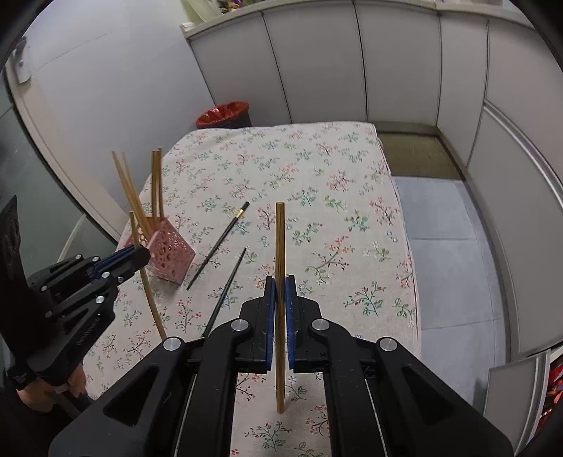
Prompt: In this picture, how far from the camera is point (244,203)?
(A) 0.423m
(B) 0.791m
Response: A

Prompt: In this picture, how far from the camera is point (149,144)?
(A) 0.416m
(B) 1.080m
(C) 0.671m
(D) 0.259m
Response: C

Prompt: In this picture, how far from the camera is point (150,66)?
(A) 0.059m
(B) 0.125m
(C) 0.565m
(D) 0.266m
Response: C

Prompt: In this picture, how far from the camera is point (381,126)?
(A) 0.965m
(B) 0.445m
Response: A

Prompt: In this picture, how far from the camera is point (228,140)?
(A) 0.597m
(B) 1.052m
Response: A

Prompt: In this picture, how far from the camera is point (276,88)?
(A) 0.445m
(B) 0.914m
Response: B

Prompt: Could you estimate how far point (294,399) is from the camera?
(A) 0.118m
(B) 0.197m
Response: B

